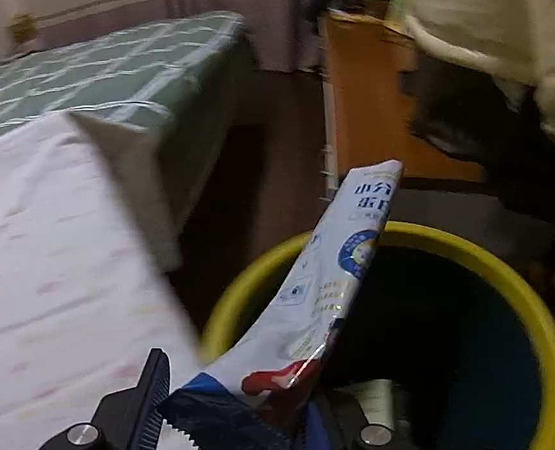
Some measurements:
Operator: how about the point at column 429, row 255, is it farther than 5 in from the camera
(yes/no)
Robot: yes
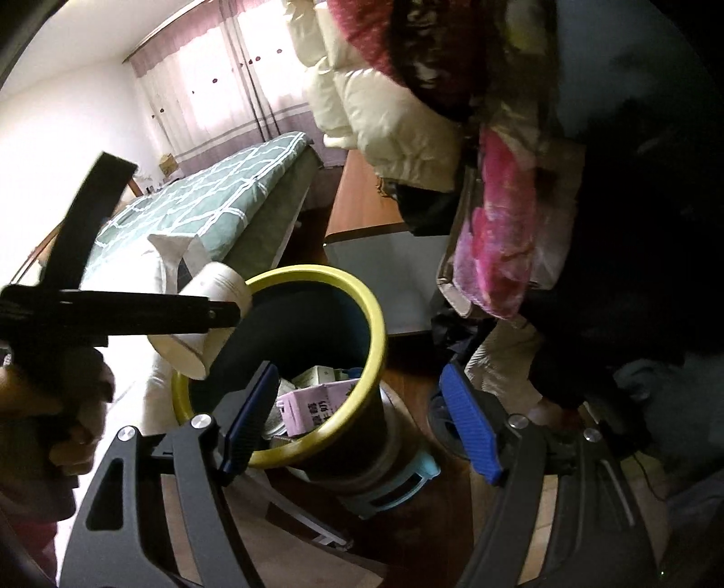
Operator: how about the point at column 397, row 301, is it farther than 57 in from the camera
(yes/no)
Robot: no
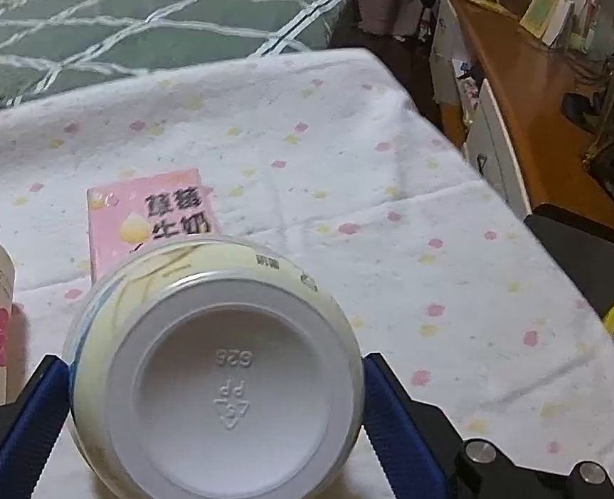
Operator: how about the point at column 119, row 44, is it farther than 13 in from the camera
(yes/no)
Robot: yes
